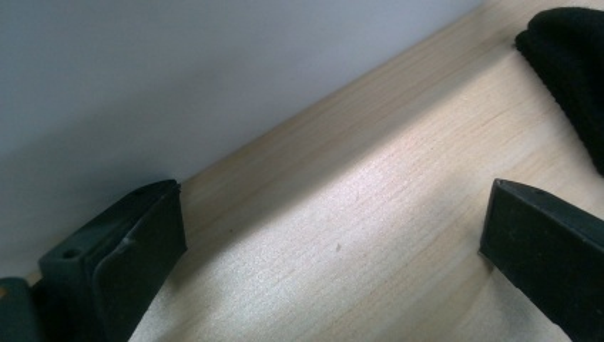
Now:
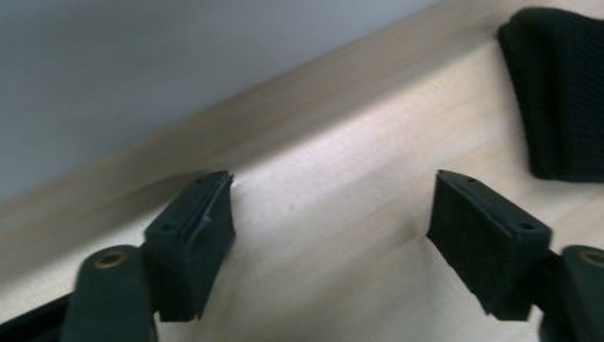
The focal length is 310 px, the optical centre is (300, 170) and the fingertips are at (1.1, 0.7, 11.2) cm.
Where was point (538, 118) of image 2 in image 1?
[594, 115]
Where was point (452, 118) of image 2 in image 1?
[493, 130]
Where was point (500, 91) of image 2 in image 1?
[536, 97]
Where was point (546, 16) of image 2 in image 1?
[568, 13]
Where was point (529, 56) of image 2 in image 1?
[561, 56]
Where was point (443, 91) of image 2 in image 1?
[476, 105]
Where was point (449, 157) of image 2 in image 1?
[501, 170]
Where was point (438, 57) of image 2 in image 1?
[460, 74]
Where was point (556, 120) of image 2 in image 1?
out of view
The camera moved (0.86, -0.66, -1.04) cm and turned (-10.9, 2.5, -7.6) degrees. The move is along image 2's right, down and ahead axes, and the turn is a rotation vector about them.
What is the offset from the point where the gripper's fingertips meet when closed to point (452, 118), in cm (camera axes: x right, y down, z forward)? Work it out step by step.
Match in image 1: (493, 130)
Lens distortion: small
Corrected for the turn = (493, 130) rotated by (10.9, -2.5, 7.6) degrees = (489, 96)
Parallax in x = 489 - 452 = 37 px
Pixels from centre = 489 - 300 = 189 px
Depth = (focal length * move right - pixels from centre * move ahead) / parallax = (310 * 0.86 - 189 * (-1.04)) / 37 = (266.6 - (-196.56)) / 37 = 463.16 / 37 = 12.5 cm
Right of the camera = (x - centre x) * depth / focal length = (452 - 300) * 12.5 / 310 = 6.1 cm
Down from the camera = (y - centre y) * depth / focal length = (118 - 170) * 12.5 / 310 = -2.1 cm
Offset = (right, down, depth) - fingertips = (6.1, -2.1, 12.5) - (1.1, 0.7, 11.2) = (5.0, -2.8, 1.3) cm
Would closing now pinch that exact spot? no
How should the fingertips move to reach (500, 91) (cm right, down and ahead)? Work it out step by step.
Match in image 1: (536, 97)
Lens distortion: small
Corrected for the turn = (536, 97) rotated by (10.9, -2.5, 7.6) degrees = (539, 68)
Parallax in x = 539 - 500 = 39 px
Pixels from centre = 539 - 300 = 239 px
Depth = (focal length * move right - pixels from centre * move ahead) / parallax = (310 * 0.86 - 239 * (-1.04)) / 39 = (266.6 - (-248.56)) / 39 = 515.16 / 39 = 13.2 cm
Right of the camera = (x - centre x) * depth / focal length = (500 - 300) * 13.2 / 310 = 8.5 cm
Down from the camera = (y - centre y) * depth / focal length = (91 - 170) * 13.2 / 310 = -3.4 cm
Offset = (right, down, depth) - fingertips = (8.5, -3.4, 13.2) - (1.1, 0.7, 11.2) = (7.4, -4.1, 2.0) cm
Would closing now pinch that exact spot? no
